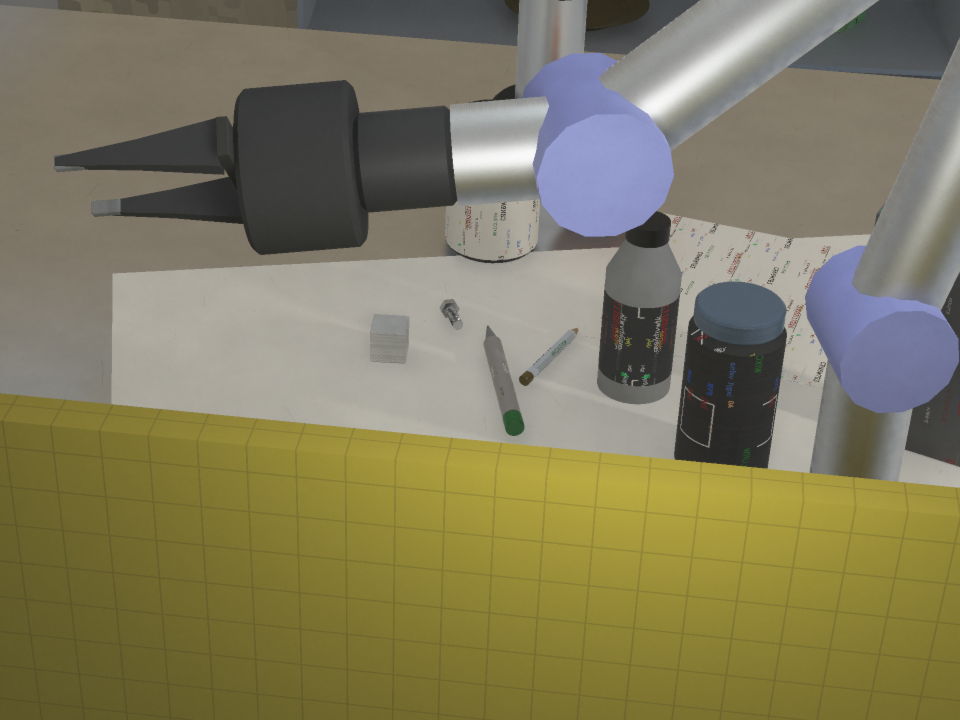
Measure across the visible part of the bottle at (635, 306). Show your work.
Real span ~ 5.0 cm
Opposite edges: (603, 303), (677, 310)
Span in pixels = sqrt((677 - 603)**2 + (310 - 303)**2) = 74 px
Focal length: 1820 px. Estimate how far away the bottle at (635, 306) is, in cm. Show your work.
Depth = focal length * real span / span in pixels = 1820 * 5.0 / 74 = 123.0 cm
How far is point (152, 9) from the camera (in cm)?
387.1
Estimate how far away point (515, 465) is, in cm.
75.4
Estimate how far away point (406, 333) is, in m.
1.29
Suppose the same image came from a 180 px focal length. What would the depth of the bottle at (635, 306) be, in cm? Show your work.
Depth = focal length * real span / span in pixels = 180 * 5.0 / 74 = 12.2 cm
